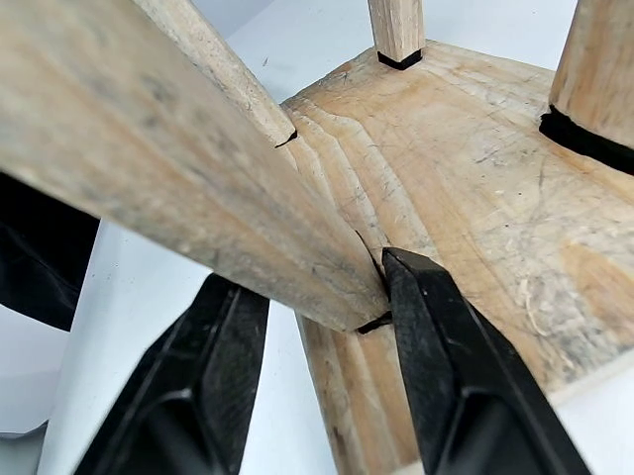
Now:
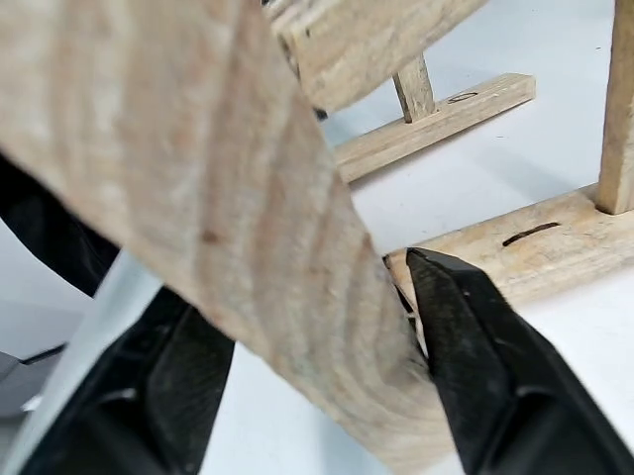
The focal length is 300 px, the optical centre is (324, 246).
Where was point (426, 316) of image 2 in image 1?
on the gripper
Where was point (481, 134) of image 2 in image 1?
hidden
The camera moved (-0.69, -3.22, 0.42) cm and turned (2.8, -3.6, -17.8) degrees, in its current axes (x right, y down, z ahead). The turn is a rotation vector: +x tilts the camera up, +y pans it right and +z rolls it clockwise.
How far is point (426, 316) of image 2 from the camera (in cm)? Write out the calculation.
Same point in image 1: it moves with the camera, so can't triangulate
Estimated depth ≈ 8.1 cm
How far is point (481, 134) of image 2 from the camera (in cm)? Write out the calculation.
Same point in image 1: hidden, so can't triangulate
Estimated depth ≈ 25.5 cm
